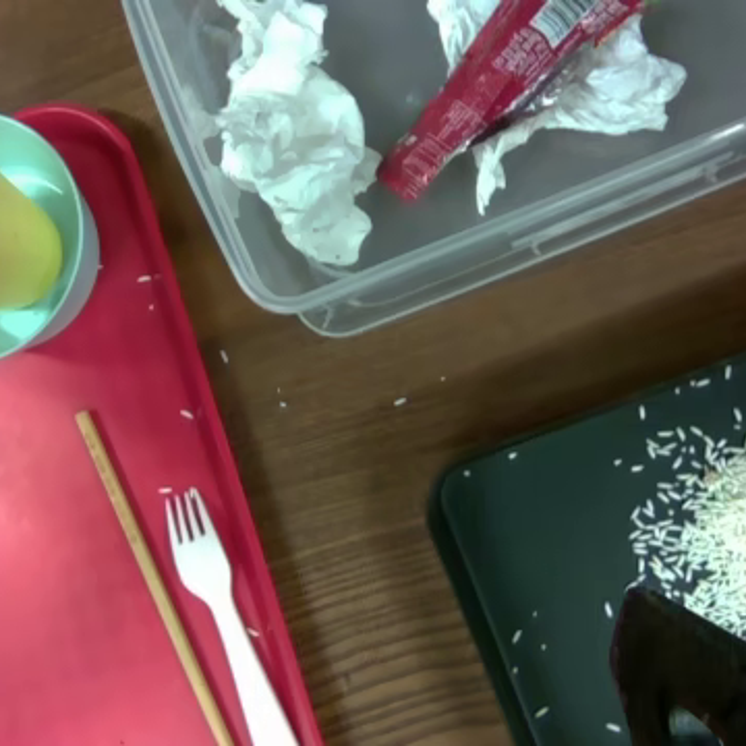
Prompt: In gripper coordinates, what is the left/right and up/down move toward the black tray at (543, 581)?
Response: 4.6 in to the right / 5.8 in down

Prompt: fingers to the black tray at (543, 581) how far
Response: 10.0 in

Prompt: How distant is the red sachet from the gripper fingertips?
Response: 10.4 in

